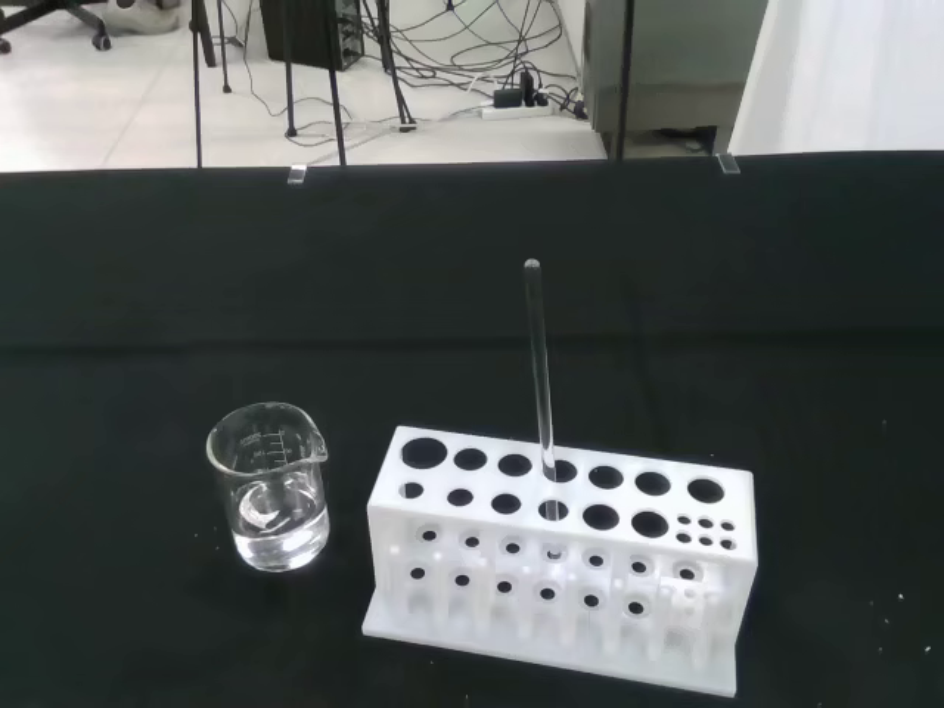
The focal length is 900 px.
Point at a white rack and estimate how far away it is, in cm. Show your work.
Position in the image: (559, 567)
Endpoints: (368, 520), (752, 586)
Size in pixels = √((752 - 368)² + (586 - 520)²) = 390 px
True size ≈ 22.7 cm
Depth = focal length × true size / size in pixels = 900 × 22.7 / 390 = 52.4 cm
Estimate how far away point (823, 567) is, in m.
0.606
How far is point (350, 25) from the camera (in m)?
3.098
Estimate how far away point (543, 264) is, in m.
0.890
